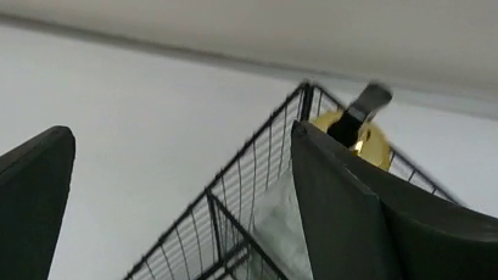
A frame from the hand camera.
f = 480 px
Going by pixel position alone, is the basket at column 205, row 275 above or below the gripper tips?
Below.
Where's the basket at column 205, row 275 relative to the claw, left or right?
Right.
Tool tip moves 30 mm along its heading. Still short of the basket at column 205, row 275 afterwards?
Yes.
